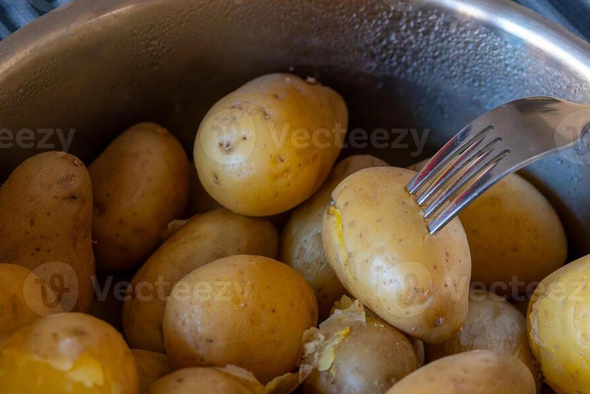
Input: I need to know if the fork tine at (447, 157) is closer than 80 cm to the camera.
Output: yes
